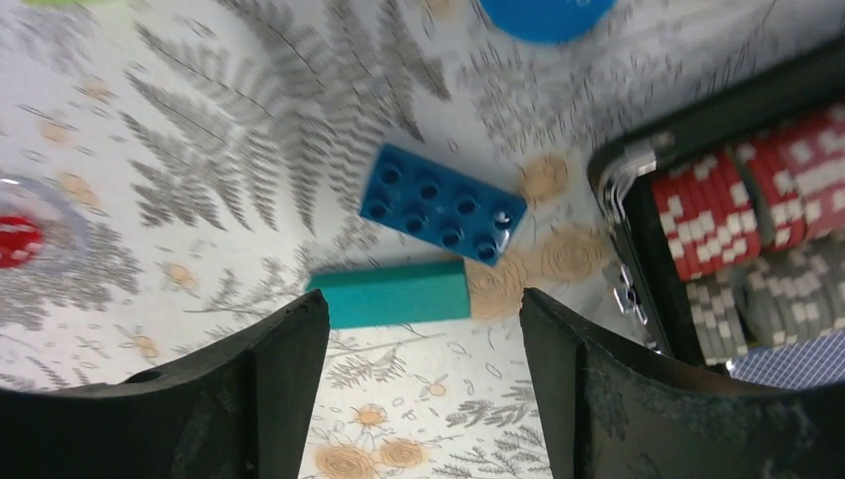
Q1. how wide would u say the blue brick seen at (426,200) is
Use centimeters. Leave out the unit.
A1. 3.2

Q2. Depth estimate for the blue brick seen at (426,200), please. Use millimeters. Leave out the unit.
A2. 171

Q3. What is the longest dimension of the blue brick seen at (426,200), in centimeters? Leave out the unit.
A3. 6.2

